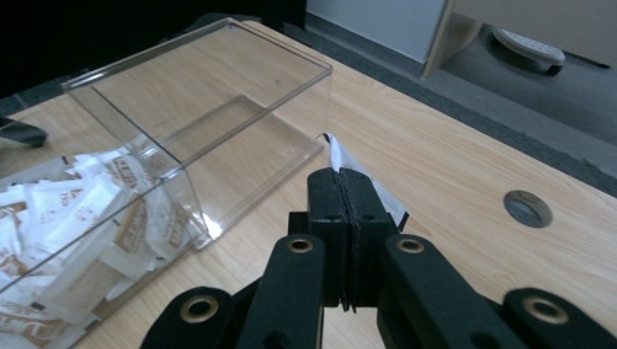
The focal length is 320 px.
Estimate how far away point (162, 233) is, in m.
0.263
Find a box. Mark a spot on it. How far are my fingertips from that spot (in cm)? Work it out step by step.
Where the fingertips would meet: pixel (332, 192), depth ≈ 11.2 cm
Box: pixel (198, 125), depth ≈ 40.9 cm
Ahead = object depth - fingertip depth = 40.9 - 11.2 = 29.7 cm
Right of the fingertips ≈ -15.0 cm
Down from the fingertips ≈ -6.9 cm
Distance = √(ahead² + right² + down²) = √(29.7² + (-15.0)² + (-6.9)²) = 34.0 cm
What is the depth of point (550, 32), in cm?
115.5
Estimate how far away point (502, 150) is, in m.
0.399
